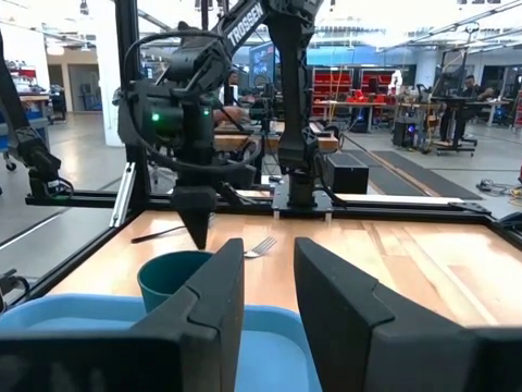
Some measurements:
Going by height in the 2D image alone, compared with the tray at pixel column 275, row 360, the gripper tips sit higher.
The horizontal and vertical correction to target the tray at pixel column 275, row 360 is 2.3 centimeters right and 21.9 centimeters down.
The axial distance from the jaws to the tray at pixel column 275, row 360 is 17.0 centimeters.
